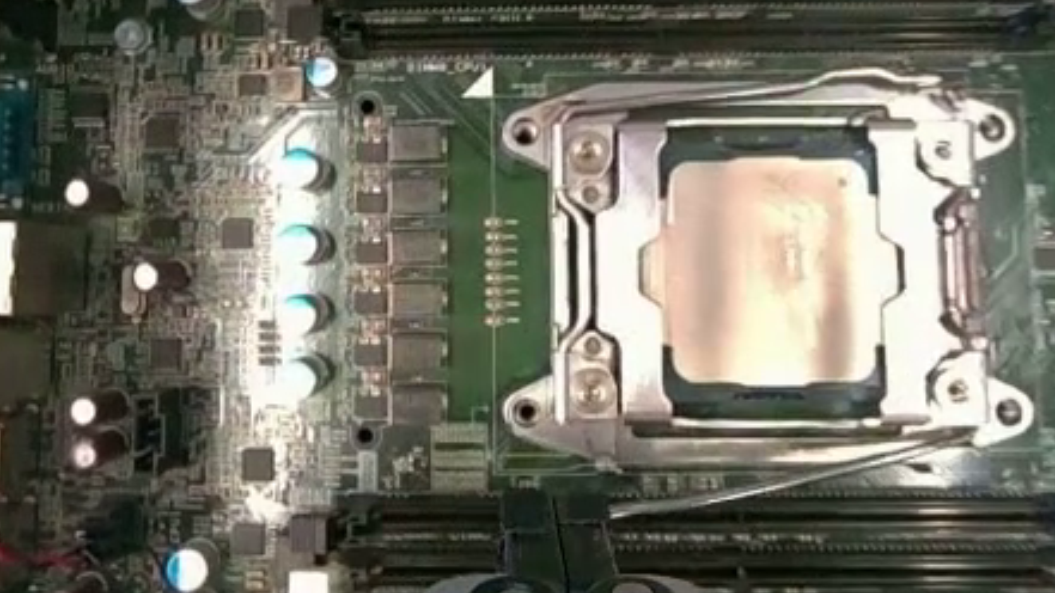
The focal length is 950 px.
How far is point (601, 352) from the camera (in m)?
0.185
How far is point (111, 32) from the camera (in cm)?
19.9
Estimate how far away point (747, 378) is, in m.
0.180
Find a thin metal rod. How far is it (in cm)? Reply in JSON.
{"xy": [637, 508], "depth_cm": 18.2}
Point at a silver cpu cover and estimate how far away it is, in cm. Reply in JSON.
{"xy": [761, 237], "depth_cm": 18.2}
